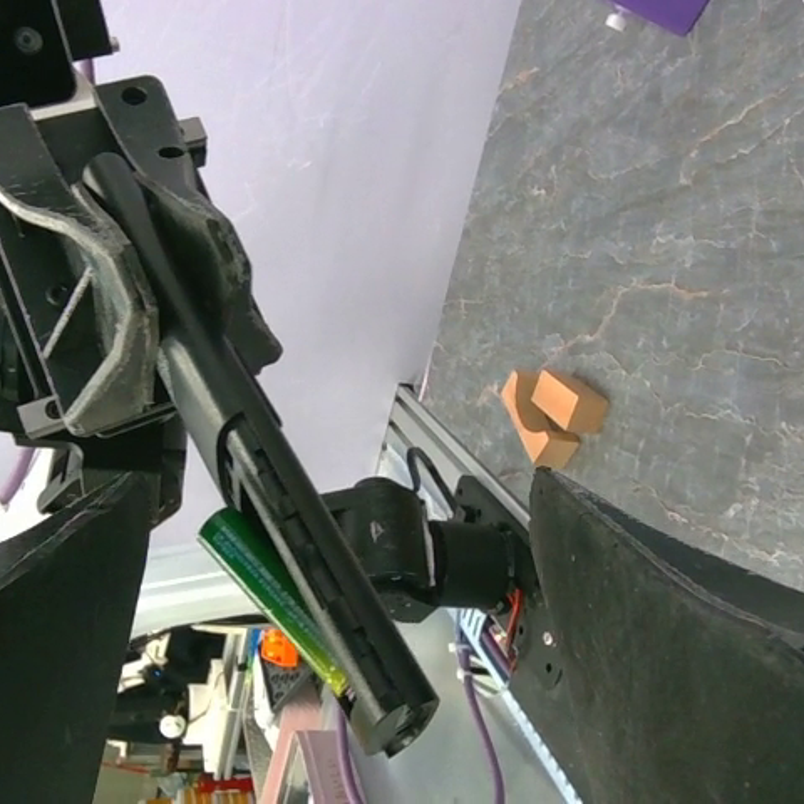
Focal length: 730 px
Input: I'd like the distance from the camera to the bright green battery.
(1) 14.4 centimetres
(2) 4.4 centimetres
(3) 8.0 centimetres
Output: (1)
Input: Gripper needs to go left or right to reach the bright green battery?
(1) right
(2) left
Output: (2)
